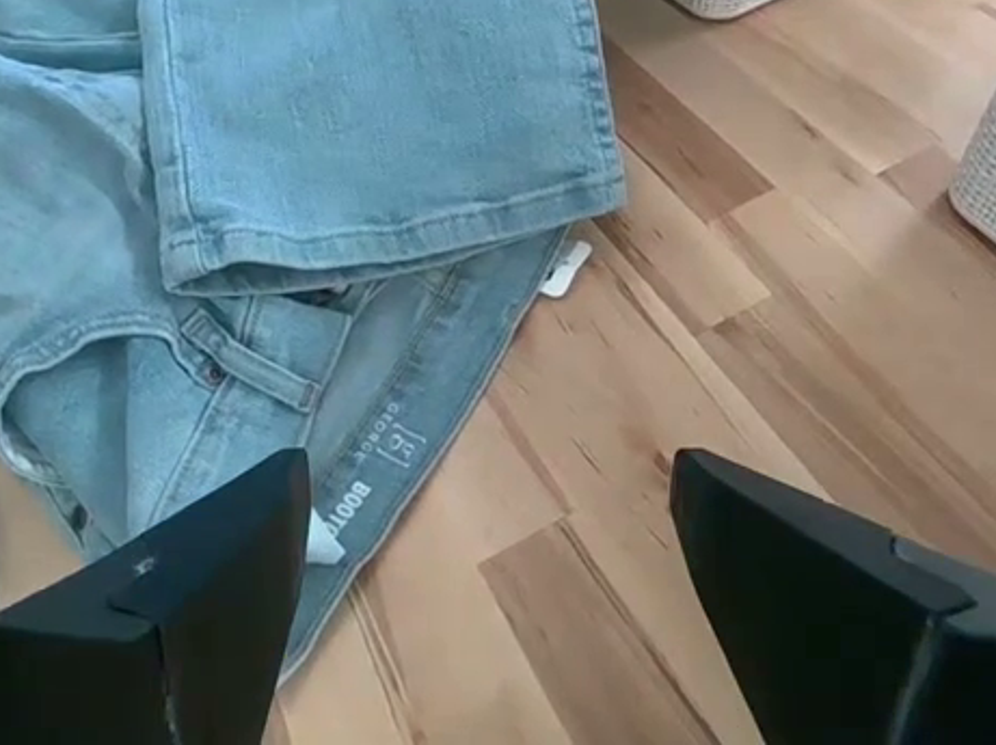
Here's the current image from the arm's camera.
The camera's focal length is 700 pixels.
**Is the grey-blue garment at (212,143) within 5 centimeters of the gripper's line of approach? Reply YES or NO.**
NO

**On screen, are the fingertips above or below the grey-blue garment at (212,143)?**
below

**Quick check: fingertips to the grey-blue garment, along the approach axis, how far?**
19.6 centimeters

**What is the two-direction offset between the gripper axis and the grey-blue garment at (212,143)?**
10.0 centimeters left; 3.8 centimeters up

